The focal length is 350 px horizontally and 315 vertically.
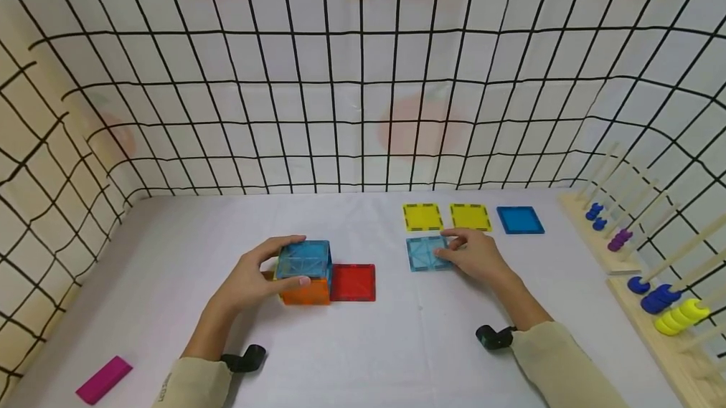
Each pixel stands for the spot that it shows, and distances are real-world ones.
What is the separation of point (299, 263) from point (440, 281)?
0.246 meters

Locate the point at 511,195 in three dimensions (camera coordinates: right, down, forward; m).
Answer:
(0.320, -0.021, 0.748)

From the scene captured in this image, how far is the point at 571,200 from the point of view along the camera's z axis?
2.340ft

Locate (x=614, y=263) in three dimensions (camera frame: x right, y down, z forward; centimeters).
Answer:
(44.4, 11.6, 61.8)

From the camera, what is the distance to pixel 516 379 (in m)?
0.486

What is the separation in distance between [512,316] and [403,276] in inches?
7.25

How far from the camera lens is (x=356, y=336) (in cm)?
53.7

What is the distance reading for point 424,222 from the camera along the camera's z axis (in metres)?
0.700

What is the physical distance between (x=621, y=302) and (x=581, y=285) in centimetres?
6.0

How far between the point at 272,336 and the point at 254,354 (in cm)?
4.3

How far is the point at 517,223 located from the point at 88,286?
2.586 ft

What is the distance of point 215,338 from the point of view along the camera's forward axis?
46.1cm

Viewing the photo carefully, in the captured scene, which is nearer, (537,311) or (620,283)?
(537,311)

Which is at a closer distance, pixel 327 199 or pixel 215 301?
pixel 215 301

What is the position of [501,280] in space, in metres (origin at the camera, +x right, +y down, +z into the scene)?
(0.204, 0.125, 0.514)

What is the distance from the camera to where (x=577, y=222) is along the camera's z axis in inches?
26.86

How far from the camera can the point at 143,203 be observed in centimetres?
73.4

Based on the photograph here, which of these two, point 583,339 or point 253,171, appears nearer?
point 583,339

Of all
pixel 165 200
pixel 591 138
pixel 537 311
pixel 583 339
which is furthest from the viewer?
pixel 165 200

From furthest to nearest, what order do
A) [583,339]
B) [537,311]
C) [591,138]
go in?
[591,138] > [583,339] > [537,311]

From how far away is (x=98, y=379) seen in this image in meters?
0.474

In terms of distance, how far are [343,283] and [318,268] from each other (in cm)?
8.9

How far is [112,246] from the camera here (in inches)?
25.55
